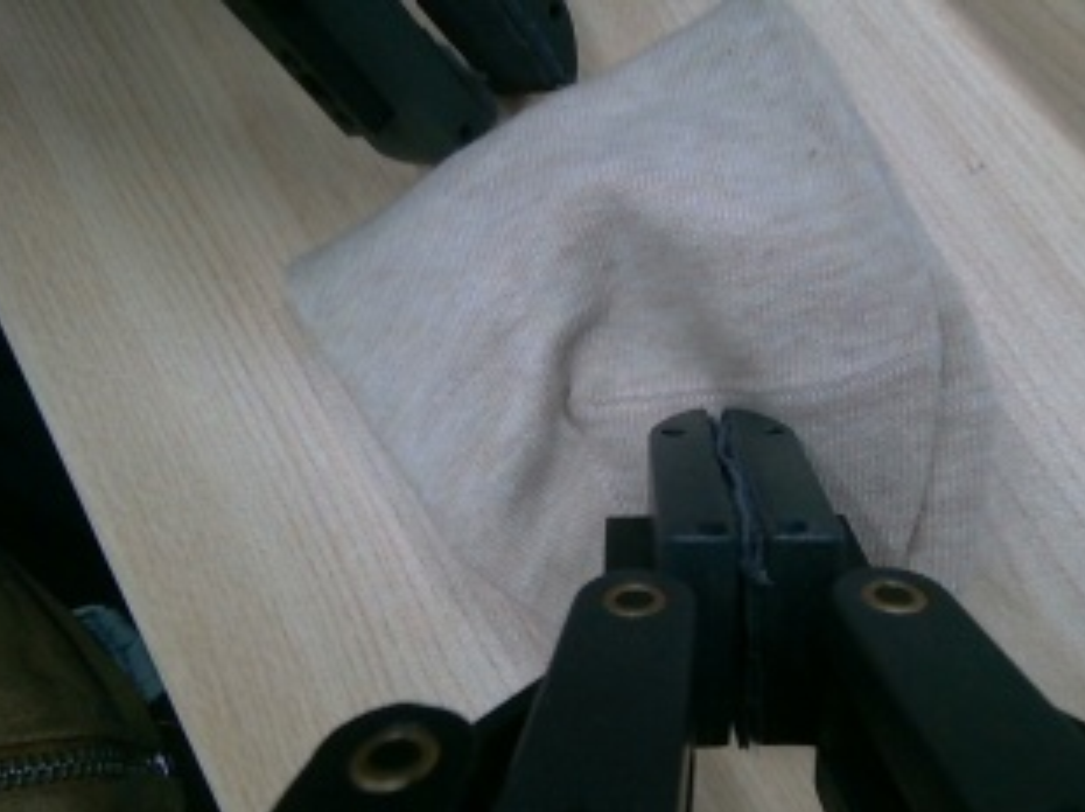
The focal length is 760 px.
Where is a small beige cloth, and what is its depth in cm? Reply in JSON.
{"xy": [659, 257], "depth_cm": 10.1}
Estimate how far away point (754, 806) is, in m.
0.11
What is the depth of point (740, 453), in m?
0.08
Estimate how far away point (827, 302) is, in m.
0.10
